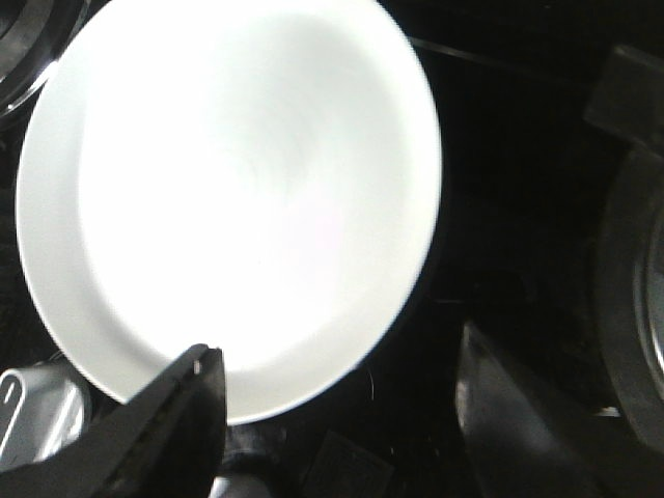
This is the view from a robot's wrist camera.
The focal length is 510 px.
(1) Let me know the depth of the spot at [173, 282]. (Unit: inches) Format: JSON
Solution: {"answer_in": 9.0}
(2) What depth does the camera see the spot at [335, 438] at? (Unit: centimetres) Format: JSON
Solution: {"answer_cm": 20.1}
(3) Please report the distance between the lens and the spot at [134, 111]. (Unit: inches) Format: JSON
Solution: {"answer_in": 9.5}
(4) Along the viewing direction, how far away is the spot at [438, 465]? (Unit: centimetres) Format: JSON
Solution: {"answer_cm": 18.9}
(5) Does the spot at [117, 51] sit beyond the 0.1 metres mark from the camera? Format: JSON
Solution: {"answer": true}
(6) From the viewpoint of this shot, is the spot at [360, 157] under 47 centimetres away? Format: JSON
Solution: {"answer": true}
